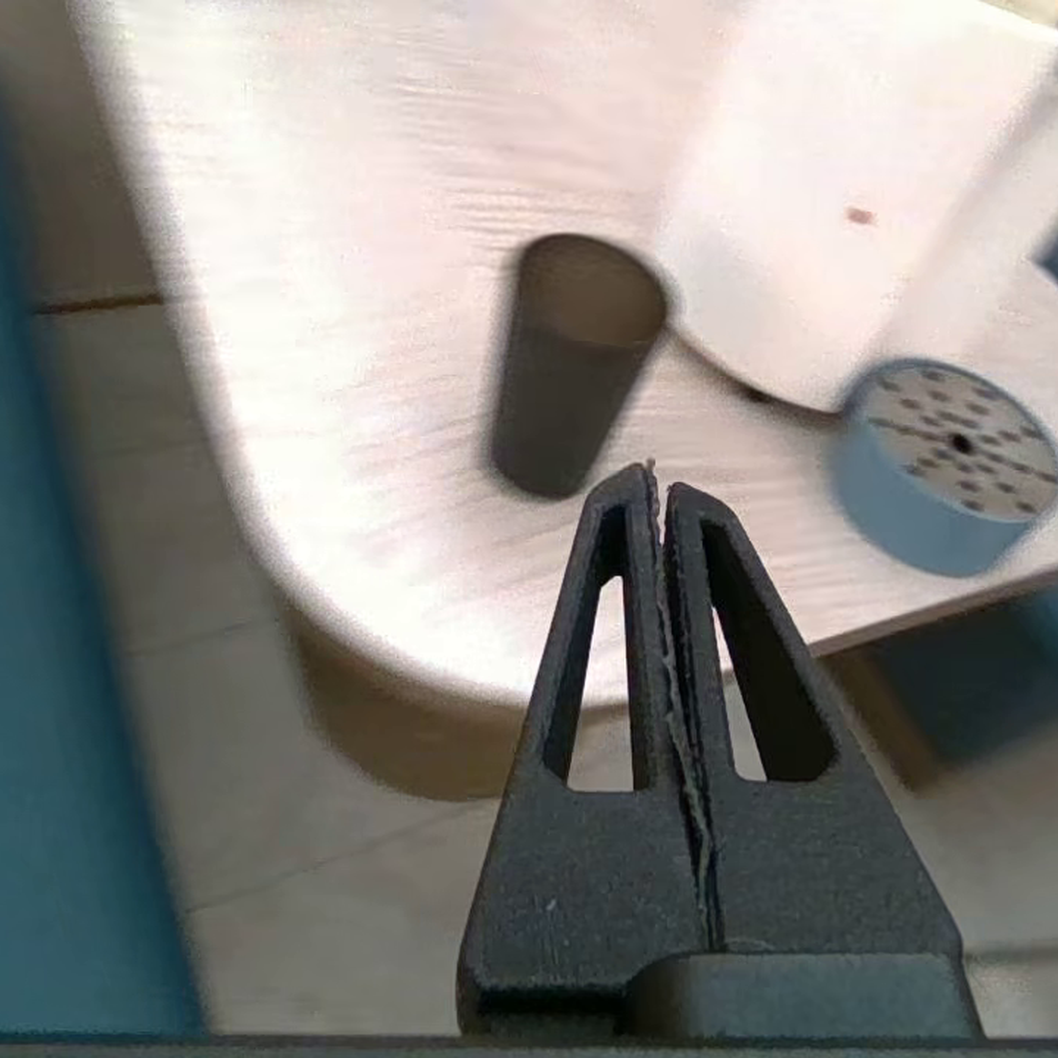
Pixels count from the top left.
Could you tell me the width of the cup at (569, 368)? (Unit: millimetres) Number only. 66
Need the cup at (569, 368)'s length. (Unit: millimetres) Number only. 129
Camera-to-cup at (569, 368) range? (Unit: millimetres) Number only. 424
